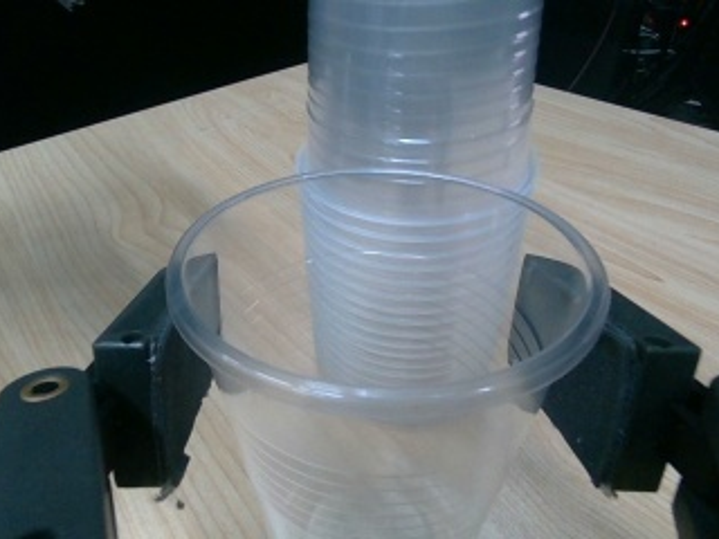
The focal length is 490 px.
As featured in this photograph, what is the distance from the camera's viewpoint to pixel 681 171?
32.7cm

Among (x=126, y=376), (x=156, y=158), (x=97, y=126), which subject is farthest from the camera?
(x=97, y=126)

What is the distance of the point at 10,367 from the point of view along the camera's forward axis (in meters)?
0.202

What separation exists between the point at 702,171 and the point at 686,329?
15.8cm

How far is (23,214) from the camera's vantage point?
0.987ft

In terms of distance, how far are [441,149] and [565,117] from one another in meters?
0.326

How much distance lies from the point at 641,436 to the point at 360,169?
0.082 metres

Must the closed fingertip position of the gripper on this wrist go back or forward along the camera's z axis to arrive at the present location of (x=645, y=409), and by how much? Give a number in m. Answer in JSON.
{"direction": "back", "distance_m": 0.039}

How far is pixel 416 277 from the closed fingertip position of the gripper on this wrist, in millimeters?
27

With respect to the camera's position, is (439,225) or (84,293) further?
(84,293)

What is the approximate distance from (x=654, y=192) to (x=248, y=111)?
316 millimetres

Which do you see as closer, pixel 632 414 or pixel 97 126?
pixel 632 414

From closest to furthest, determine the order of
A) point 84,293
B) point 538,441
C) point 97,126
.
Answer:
point 538,441 → point 84,293 → point 97,126

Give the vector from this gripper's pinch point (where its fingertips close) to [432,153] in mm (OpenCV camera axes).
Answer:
(18, -34, 5)

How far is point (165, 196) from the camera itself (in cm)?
31.5

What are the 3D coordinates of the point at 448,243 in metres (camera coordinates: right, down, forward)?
(0.023, -0.007, 0.129)

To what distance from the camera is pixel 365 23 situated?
106 mm

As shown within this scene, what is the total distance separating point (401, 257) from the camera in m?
0.131

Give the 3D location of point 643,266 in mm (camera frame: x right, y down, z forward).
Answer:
(140, -2, 253)

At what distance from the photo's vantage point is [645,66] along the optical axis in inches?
59.72

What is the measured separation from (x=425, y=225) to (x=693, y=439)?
0.071 metres

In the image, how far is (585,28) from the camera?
49.99 inches

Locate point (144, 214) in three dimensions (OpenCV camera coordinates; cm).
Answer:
(-13.5, -3.5, 29.7)

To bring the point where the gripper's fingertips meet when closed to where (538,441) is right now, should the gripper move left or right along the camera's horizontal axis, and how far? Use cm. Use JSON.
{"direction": "right", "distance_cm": 6.3}

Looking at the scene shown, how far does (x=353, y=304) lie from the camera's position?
0.479 feet

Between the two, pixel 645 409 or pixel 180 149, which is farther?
pixel 180 149

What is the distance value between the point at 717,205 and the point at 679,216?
0.093 feet
